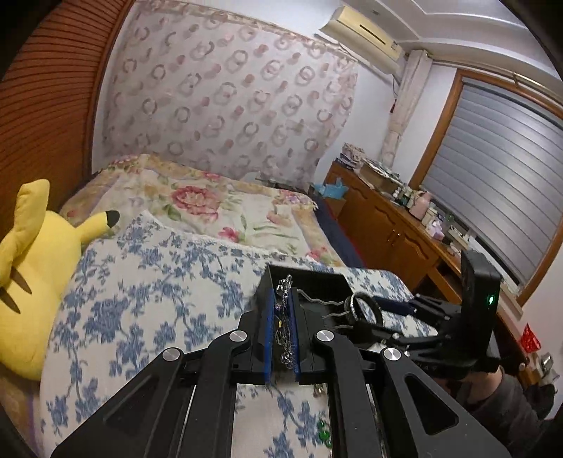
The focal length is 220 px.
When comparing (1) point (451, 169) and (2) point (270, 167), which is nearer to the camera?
(1) point (451, 169)

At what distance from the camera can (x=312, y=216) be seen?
1322 millimetres

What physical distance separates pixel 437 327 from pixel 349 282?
242 millimetres

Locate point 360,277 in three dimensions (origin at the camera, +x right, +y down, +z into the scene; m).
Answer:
(0.176, 0.082, 0.452)

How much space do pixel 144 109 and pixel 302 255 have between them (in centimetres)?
179.6

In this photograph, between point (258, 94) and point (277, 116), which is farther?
point (277, 116)

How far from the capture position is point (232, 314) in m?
0.265

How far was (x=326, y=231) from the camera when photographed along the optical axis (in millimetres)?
1235

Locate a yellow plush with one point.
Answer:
(32, 267)

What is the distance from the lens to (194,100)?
1464 mm

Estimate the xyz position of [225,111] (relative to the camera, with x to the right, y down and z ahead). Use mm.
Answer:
(-494, -1125, 1616)

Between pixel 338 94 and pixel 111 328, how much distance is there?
91.16 inches

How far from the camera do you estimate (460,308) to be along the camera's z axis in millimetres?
187

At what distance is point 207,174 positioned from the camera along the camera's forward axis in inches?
49.18

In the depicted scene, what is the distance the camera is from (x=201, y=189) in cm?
109.5

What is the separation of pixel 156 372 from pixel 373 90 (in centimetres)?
260.9

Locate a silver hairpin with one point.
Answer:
(284, 310)

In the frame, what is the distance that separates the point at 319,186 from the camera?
6.688 ft

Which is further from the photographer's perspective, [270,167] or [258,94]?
[270,167]
